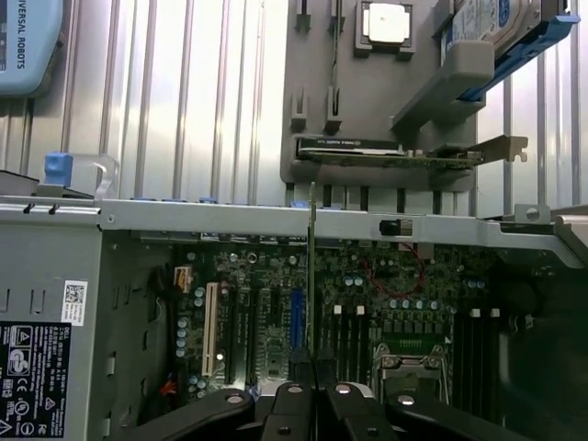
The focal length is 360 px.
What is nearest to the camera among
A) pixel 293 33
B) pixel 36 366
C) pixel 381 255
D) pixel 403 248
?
pixel 36 366

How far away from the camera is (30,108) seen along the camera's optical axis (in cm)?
37.3

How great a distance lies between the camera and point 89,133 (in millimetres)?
377

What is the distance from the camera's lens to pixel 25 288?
207mm

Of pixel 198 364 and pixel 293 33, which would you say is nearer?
pixel 198 364

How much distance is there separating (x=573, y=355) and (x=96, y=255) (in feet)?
1.14

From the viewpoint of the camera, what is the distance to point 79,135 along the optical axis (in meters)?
0.38

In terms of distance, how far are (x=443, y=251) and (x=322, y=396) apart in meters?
0.30

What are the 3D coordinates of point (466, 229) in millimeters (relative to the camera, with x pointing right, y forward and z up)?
(104, 217, -3)

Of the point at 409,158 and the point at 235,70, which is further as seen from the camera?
the point at 235,70

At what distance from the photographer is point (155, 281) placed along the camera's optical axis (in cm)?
29.2

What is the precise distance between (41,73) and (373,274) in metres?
0.38

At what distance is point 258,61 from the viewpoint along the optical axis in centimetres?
39.2

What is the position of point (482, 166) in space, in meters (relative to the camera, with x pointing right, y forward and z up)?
(0.210, 0.398, 0.064)

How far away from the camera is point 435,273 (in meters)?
0.37

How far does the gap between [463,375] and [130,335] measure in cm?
31.3

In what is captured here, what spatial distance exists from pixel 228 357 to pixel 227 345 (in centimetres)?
1.1

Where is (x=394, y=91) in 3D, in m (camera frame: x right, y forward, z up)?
(0.109, 0.389, 0.144)

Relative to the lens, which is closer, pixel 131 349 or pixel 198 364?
pixel 131 349

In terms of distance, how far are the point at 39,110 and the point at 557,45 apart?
1.898ft

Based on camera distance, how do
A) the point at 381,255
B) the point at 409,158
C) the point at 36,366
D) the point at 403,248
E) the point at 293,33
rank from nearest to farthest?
1. the point at 36,366
2. the point at 409,158
3. the point at 403,248
4. the point at 381,255
5. the point at 293,33

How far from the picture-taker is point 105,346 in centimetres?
22.2

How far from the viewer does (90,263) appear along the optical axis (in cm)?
21.0
